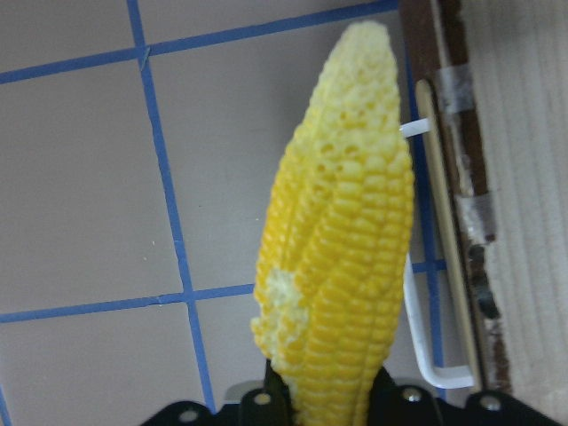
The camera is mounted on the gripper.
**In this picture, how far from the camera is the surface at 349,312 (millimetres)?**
110 millimetres

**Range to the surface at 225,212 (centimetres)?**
40.9 centimetres

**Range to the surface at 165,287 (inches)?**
16.8 inches

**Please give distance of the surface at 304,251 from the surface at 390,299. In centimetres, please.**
2.7 centimetres

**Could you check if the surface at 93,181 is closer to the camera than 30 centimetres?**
No

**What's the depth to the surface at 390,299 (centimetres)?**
11.3 centimetres

